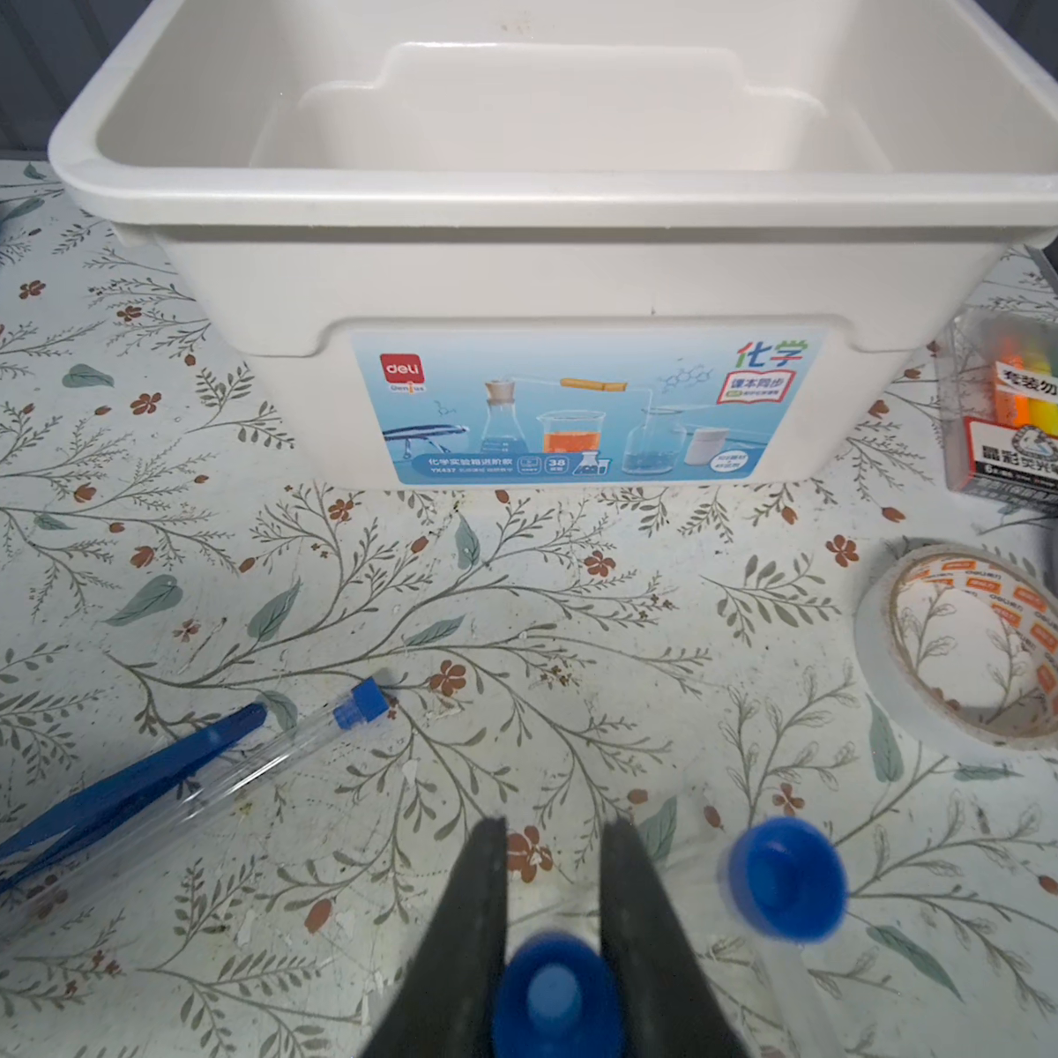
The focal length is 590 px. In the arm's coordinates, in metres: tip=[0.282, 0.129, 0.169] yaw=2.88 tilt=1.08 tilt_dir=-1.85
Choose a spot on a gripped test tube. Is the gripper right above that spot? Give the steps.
Gripped test tube: at (555, 999)
Spot straight below the gripper: (542, 915)
Error right in the picture: about 0.000 m
Error up in the picture: about -0.016 m
Picture right, in the arm's axes = (cos(yaw), sin(yaw)) = (cos(2.88), sin(2.88)) = (-0.966, 0.259)
Picture up, in the arm's axes = (-sin(yaw), cos(yaw)) = (-0.259, -0.966)
Move = error right * picture right + error up * picture up = 0.000 * (-0.966, 0.259) + (-0.016) * (-0.259, -0.966) = (0.004, 0.015) m
Target = tip + move = (0.282, 0.129) + (0.004, 0.015) = (0.286, 0.144) m
Length of the move = sqrt(0.004^2 + 0.015^2) = 0.016 m
Lined up (within 0.02 m)? 0.016 < 0.02, so yes
